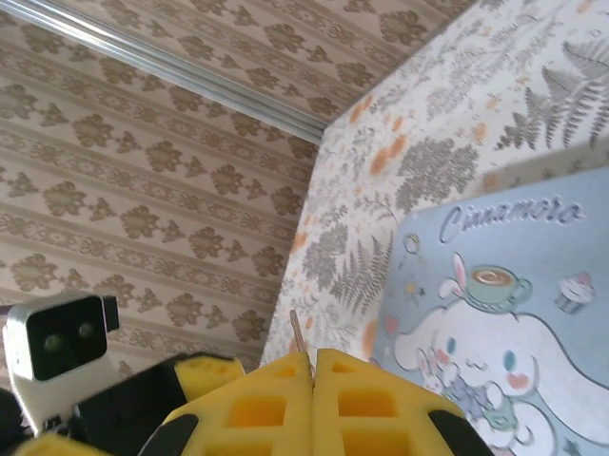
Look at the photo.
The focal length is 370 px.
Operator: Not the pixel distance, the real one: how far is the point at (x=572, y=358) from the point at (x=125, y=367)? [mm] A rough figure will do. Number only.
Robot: 742
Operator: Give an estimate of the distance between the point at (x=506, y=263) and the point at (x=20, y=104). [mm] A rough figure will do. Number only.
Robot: 832
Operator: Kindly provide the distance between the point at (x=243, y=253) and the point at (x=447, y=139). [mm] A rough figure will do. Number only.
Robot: 522
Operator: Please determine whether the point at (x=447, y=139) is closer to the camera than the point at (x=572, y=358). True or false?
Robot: False
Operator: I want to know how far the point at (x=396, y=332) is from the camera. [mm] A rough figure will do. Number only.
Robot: 234
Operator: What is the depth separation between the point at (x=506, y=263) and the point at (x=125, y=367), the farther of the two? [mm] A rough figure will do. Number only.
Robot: 518
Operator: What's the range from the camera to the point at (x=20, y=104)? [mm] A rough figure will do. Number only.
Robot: 673
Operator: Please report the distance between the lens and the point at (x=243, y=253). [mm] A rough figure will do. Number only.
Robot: 793
